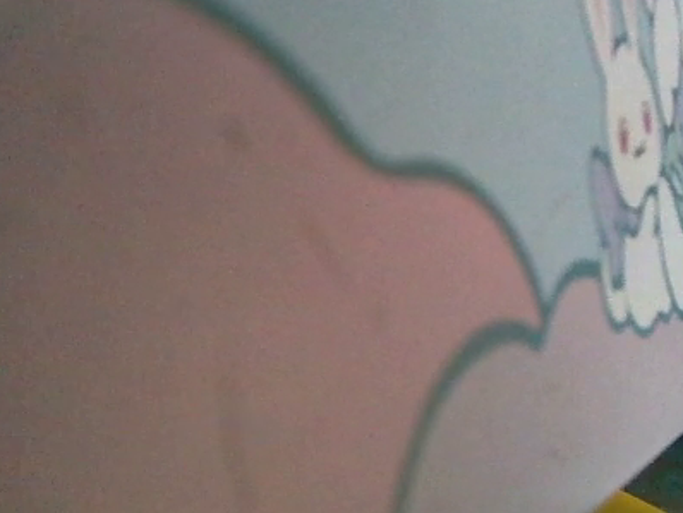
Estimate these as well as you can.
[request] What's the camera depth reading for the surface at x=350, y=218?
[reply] 4.6 cm
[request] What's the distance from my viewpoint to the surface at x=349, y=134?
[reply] 4.5 cm
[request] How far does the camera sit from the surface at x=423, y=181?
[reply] 5.0 cm
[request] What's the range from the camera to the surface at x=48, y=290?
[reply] 3.4 cm
